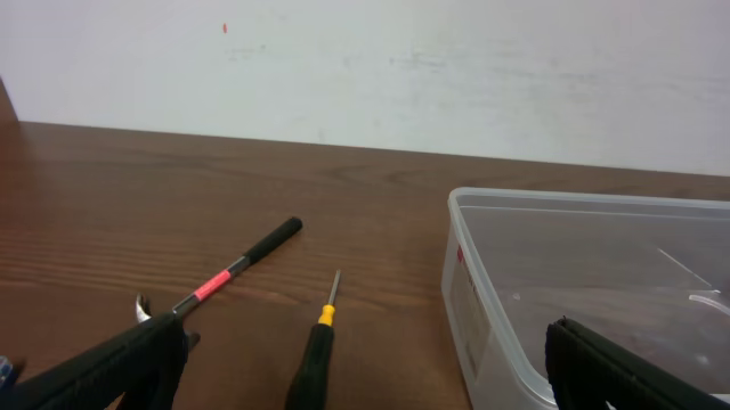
Q: I'm wondering how far the screwdriver at pixel (314,353) is from the hammer at pixel (222,277). Measure in centimetres. Digits only.
A: 11.3
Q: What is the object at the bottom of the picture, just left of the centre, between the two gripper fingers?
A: A screwdriver.
Q: Which would the camera see as farther away: the screwdriver at pixel (314,353) or the hammer at pixel (222,277)?
A: hammer
Q: Depth ordering question: the spot at pixel (136,50) in front of the spot at pixel (597,222) relative to the camera?
A: Nope
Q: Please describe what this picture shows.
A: The picture shows a hammer, a screwdriver and a clear bin on a brown wood-grain surface in front of a white wall, with the dark fingers of a gripper visible at the lower edge.
Q: what depth is the spot at pixel (157,158) at
Measure in centimetres. Digits only.
A: 52.4
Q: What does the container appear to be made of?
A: The container appears to be made of translucent plastic.
